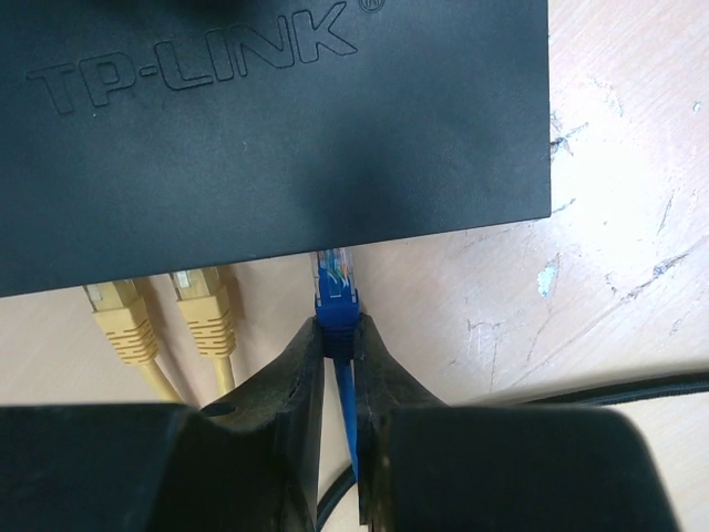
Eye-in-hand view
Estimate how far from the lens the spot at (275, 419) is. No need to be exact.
Approximately 0.07 m
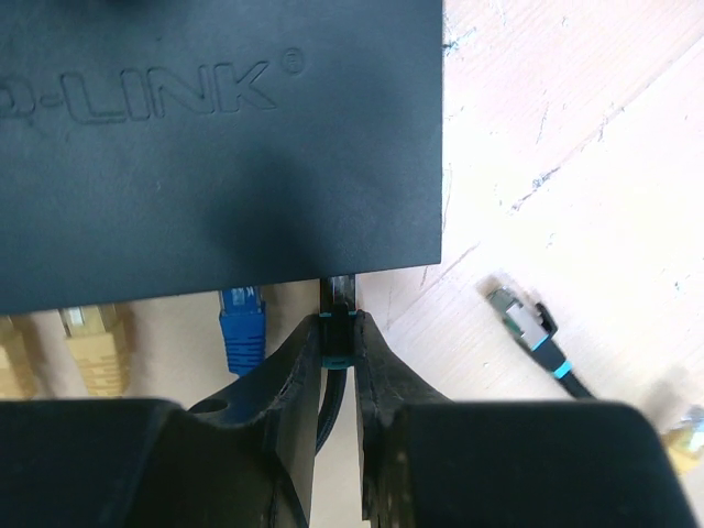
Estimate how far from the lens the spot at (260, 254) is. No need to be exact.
Approximately 0.12 m
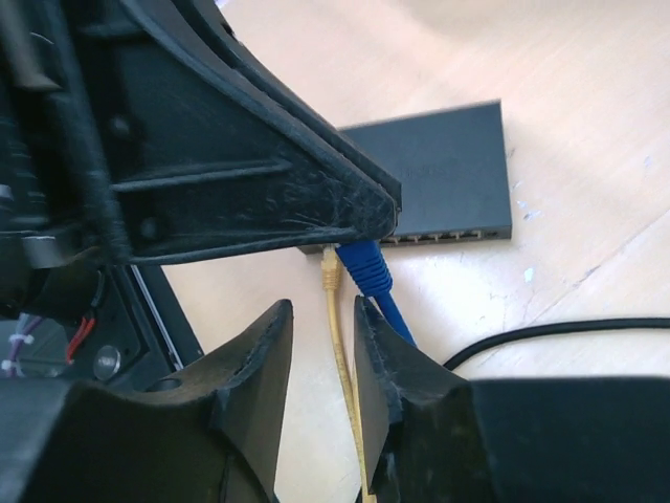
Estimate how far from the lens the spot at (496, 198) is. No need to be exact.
Approximately 0.27 m
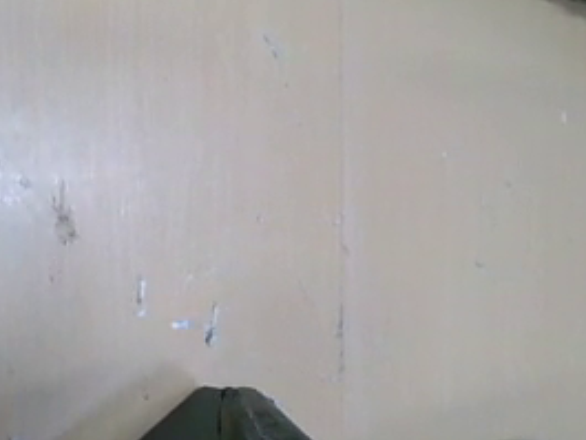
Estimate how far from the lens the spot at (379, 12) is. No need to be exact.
Approximately 0.28 m
